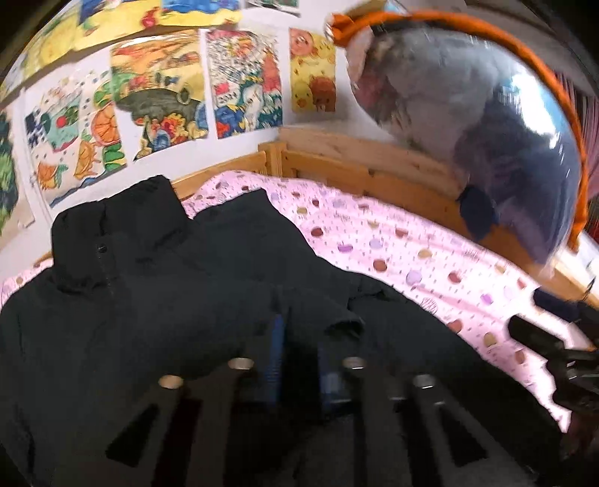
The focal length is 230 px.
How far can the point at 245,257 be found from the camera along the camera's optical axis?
0.886 feet

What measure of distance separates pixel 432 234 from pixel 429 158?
241mm

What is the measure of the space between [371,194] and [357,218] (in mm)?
247

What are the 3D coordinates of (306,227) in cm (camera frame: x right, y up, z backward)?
(1.7, 4.7, -32.7)

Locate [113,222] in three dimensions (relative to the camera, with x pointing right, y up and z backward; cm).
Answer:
(-27.0, 5.7, -26.5)

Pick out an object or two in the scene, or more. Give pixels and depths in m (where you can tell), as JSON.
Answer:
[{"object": "large black padded jacket", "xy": [157, 284]}, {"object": "pink dotted bedsheet", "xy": [404, 255], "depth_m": 0.263}]

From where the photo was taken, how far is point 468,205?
0.310 m

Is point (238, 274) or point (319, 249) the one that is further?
point (319, 249)

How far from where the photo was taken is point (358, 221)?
0.324 m

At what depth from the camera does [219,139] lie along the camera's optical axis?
603 millimetres

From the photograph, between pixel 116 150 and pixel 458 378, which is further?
pixel 116 150

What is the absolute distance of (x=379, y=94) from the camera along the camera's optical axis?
14.95 inches

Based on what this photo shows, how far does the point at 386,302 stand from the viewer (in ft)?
0.713

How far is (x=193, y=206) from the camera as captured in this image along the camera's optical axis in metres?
0.425

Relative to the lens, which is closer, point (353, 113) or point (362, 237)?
point (362, 237)

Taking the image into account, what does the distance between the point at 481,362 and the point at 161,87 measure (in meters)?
0.790

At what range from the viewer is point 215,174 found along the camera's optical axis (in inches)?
23.08

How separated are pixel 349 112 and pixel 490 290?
1.008 m
